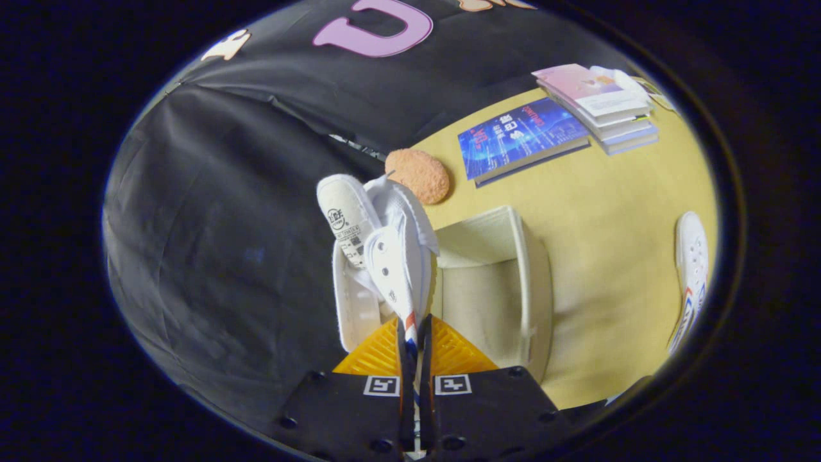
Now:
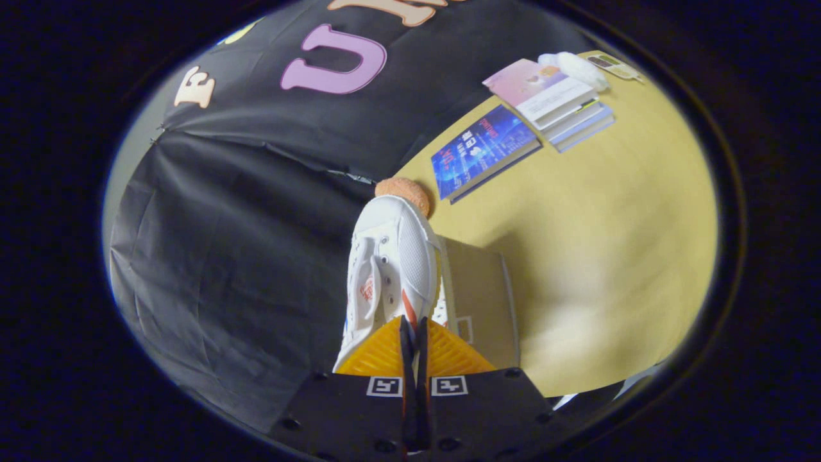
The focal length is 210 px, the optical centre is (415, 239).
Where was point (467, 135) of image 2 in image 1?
[506, 118]
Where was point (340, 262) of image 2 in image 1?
[326, 238]
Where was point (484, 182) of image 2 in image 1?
[524, 168]
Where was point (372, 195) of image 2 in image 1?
[380, 167]
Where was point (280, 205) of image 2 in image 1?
[272, 163]
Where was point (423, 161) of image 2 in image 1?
[446, 138]
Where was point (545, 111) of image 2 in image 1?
[605, 111]
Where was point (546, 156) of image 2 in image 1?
[594, 155]
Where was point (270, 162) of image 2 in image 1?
[273, 117]
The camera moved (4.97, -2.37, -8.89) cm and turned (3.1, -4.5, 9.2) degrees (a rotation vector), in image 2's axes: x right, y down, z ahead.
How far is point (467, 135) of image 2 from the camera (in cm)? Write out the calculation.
Match in image 1: (506, 118)
Lens distortion: too large to triangulate
Estimated depth ≈ 44.5 cm
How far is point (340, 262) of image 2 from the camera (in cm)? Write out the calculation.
Match in image 1: (326, 238)
Lens distortion: small
Without the rotation = (326, 238) rotated by (-3.1, 4.5, -9.2) degrees = (346, 262)
Disparity in x = 346 - 340 = 6 px, too small to triangulate
Estimated depth ≈ 69.3 cm
